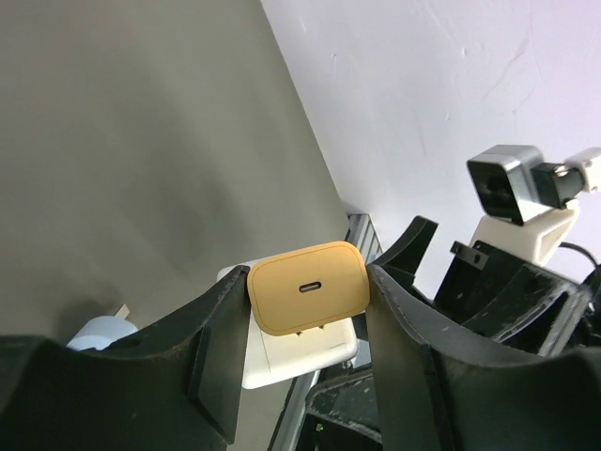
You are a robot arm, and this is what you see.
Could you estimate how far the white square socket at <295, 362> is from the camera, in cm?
16
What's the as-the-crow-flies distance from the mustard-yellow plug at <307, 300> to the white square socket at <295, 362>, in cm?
5
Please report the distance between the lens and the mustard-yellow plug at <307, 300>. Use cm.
13
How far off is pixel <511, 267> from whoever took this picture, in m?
0.19
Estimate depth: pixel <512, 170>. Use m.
0.20
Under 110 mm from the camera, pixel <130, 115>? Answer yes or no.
No
